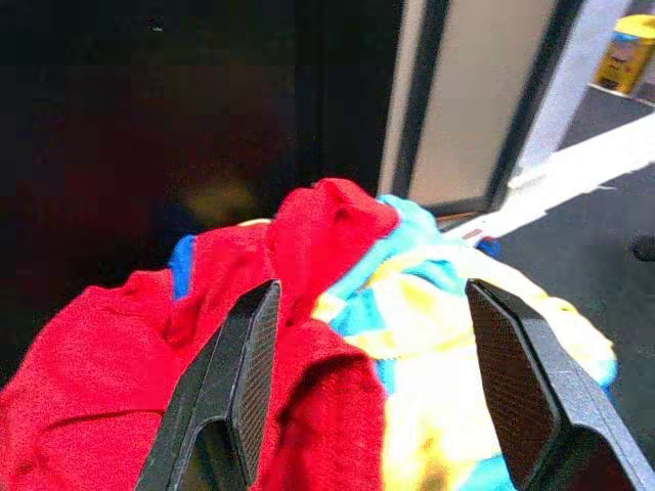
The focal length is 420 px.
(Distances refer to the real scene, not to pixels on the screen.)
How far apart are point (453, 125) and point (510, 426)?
882mm

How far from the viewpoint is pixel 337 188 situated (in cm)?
32.3

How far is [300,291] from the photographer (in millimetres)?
268

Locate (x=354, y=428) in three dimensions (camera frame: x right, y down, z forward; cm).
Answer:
(1.0, 7.8, 17.2)

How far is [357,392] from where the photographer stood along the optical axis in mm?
180

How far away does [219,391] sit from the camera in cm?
7.3

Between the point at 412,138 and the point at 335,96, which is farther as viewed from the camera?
the point at 412,138

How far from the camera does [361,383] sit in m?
0.181

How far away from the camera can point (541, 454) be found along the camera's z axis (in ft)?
0.239

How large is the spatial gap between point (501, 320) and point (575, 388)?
0.073ft

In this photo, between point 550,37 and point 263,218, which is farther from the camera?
point 550,37

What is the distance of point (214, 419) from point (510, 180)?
3.648ft

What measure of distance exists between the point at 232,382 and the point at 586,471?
6.2 cm

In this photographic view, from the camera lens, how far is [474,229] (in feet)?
3.382

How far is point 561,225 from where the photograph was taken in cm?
106.5

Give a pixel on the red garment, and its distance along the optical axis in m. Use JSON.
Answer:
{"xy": [308, 257], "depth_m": 0.284}

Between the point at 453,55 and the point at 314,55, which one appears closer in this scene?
the point at 314,55

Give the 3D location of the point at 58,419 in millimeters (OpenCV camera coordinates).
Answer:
(-128, 83, 191)
